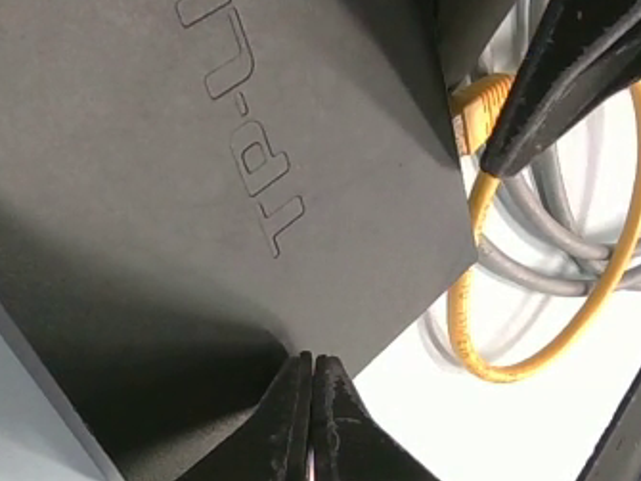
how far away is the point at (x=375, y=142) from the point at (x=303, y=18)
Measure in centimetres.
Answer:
3 centimetres
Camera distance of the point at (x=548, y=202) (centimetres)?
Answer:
25 centimetres
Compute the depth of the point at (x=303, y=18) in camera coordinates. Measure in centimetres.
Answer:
13 centimetres
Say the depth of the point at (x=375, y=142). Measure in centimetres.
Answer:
15 centimetres
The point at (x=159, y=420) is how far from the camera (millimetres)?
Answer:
132 millimetres
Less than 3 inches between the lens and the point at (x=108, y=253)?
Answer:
no
